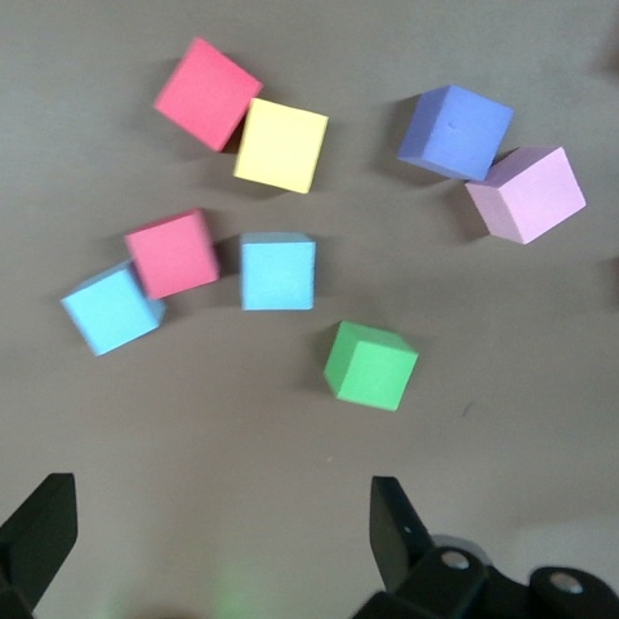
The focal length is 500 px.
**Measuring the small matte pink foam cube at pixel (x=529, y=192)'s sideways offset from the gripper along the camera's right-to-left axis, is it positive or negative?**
Negative

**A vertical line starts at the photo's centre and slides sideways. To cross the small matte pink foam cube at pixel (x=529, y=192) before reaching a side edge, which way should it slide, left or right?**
Right

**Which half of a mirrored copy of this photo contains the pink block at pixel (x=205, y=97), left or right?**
Right

